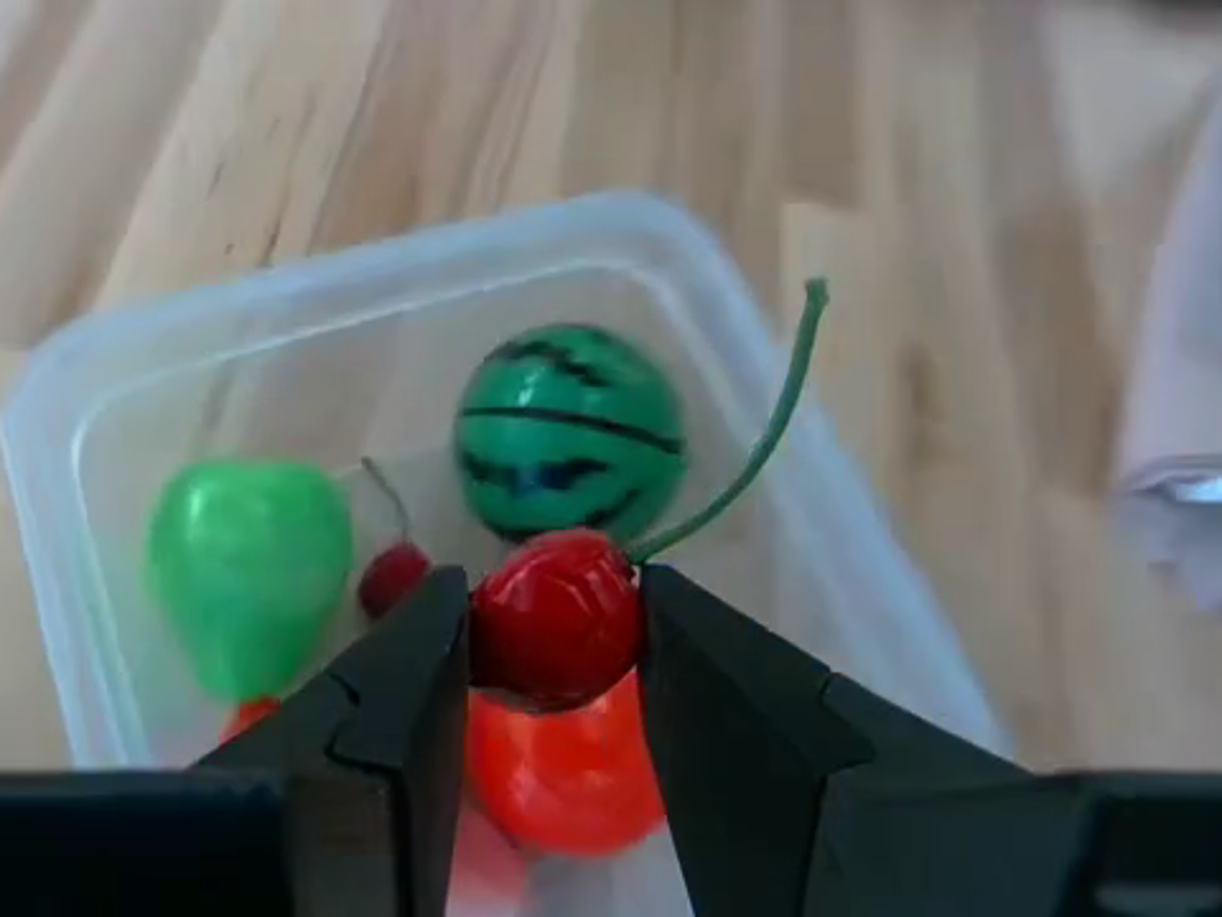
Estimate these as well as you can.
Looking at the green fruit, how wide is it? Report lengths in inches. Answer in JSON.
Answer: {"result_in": 1.8}
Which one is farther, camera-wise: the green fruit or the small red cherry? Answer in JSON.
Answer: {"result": "green fruit"}
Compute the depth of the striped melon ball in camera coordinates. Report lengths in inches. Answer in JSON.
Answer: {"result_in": 7.5}
